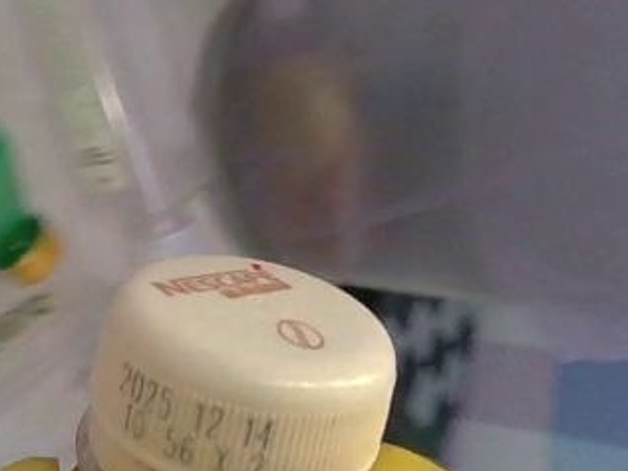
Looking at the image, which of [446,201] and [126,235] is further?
[126,235]

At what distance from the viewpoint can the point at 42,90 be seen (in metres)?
0.38

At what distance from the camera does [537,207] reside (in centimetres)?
36.6

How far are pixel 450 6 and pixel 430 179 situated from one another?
86mm

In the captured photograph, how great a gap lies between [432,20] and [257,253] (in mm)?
189

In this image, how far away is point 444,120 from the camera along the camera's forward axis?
1.264 feet

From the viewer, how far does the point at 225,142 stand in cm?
47.1

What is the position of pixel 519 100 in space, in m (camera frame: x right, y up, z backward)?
(0.089, 0.060, -0.358)

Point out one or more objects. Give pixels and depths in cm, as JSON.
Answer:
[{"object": "cream cap", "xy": [243, 362], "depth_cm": 7.2}]

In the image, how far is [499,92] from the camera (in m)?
0.36

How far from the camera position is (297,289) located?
9.1 centimetres

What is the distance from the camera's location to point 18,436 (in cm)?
37.9

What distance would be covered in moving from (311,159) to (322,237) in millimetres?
50

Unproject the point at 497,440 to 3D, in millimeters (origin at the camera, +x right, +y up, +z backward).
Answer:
(188, -213, -854)

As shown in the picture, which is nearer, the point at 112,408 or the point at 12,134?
the point at 112,408

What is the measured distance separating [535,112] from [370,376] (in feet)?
0.97

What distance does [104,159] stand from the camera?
1.244ft

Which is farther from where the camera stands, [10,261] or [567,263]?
[567,263]
